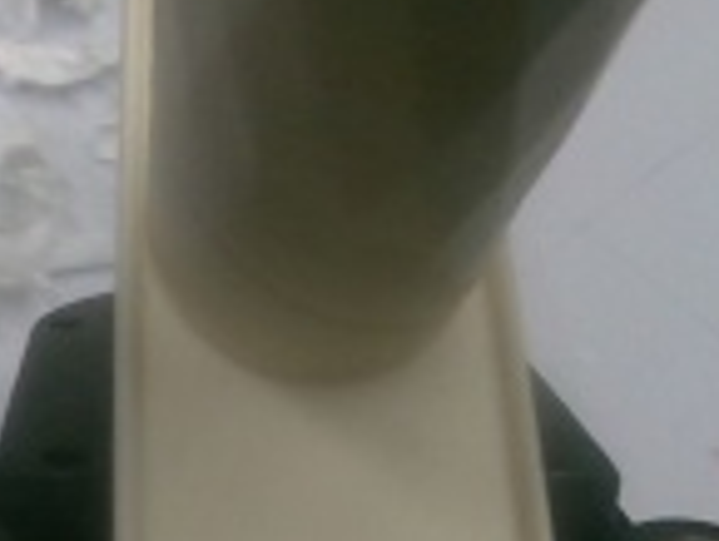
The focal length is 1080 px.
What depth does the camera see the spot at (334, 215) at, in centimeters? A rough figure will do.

7

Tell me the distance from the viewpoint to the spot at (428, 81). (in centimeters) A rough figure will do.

6

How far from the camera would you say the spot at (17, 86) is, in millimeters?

269

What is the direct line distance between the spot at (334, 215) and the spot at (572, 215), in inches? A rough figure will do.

9

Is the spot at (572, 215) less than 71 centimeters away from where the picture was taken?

yes

